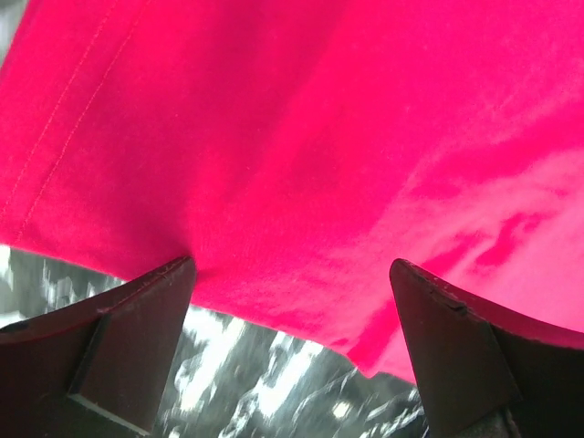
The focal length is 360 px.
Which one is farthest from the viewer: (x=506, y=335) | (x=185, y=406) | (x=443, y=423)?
(x=185, y=406)

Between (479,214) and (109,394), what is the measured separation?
0.171 m

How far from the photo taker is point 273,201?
0.465 ft

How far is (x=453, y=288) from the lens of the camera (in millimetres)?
107

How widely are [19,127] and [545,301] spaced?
276 mm

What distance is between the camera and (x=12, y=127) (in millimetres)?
108

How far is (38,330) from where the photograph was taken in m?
0.070

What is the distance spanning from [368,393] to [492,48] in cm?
22.4

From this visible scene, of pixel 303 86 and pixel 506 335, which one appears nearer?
pixel 506 335

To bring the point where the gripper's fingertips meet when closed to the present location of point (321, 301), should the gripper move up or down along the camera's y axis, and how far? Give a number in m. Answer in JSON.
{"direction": "down", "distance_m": 0.020}

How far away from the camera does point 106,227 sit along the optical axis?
0.429 ft

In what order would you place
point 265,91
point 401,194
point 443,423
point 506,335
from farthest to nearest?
point 401,194 > point 265,91 > point 443,423 > point 506,335

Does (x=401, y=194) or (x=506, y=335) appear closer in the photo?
(x=506, y=335)

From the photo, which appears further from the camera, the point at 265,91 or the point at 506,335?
the point at 265,91

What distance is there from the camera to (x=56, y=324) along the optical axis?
0.076m

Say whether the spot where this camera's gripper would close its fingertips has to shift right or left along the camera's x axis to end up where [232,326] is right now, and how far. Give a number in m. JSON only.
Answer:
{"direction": "left", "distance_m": 0.029}

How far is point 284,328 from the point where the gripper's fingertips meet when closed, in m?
0.048

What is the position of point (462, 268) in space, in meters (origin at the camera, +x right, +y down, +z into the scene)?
(0.091, 0.025, 0.191)

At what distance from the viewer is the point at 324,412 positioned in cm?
25.0

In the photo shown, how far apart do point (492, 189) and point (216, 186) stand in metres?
0.129

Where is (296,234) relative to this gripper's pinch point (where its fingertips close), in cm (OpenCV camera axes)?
(0.3, -1.4, 0.0)

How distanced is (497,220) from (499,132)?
0.163 ft

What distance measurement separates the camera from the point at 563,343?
65 millimetres

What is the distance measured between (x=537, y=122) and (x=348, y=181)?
91 mm

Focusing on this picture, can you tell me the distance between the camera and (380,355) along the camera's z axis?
20.5 centimetres

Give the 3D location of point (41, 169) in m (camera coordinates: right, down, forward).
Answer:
(-0.083, -0.018, 0.116)

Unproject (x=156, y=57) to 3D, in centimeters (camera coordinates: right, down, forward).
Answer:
(-4.3, -5.1, 11.0)
